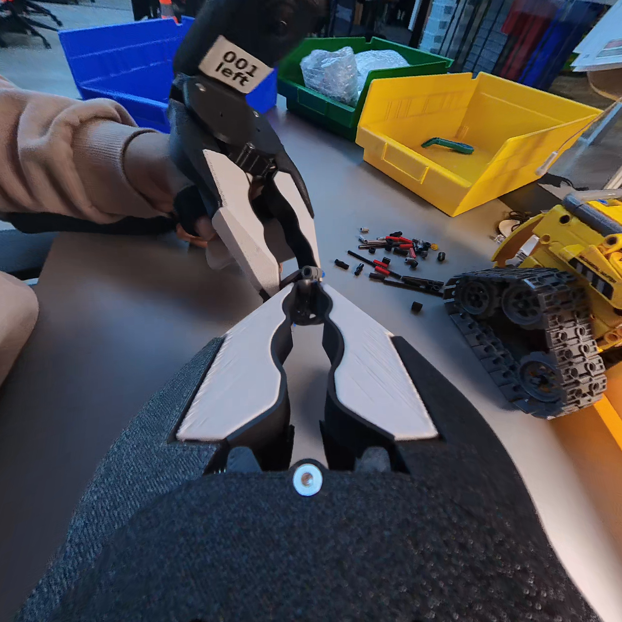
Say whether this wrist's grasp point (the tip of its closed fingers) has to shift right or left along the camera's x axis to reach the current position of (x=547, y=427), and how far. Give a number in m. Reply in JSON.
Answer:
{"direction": "right", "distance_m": 0.178}

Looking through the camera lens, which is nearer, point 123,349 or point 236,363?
point 236,363

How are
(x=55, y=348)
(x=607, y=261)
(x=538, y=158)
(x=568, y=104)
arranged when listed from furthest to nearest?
1. (x=568, y=104)
2. (x=538, y=158)
3. (x=55, y=348)
4. (x=607, y=261)

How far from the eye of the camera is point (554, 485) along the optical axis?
0.17m

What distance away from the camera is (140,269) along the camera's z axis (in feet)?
0.82

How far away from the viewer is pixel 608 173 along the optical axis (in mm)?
2179

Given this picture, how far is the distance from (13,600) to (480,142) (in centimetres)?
77.2

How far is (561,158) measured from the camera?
239.4 centimetres

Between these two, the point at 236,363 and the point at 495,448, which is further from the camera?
the point at 236,363

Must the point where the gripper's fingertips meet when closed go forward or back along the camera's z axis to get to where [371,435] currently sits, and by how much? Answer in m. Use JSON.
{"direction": "back", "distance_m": 0.087}

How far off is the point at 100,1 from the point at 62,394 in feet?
21.31

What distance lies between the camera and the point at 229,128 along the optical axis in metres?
0.17

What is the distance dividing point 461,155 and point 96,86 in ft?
2.03

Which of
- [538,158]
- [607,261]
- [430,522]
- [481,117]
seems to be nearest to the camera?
[430,522]

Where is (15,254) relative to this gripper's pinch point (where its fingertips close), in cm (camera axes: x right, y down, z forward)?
(-36.3, -5.5, 16.8)

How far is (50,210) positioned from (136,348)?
0.18 metres

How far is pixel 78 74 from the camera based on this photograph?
0.37m

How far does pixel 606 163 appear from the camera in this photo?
7.692ft

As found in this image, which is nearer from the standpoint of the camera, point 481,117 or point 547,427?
point 547,427

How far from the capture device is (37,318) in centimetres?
20.8

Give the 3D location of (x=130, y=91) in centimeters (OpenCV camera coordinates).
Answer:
(-30.8, -37.5, 44.6)

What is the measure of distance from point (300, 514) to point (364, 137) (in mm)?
472

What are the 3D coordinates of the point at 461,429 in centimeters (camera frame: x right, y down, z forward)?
(3.7, 2.9, 6.5)

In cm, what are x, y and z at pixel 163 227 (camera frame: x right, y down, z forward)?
(-16.2, -9.1, 28.7)

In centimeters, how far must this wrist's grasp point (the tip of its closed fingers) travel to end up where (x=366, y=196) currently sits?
28.0

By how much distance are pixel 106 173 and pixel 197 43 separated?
0.13 m

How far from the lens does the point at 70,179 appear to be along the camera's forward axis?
0.742 feet
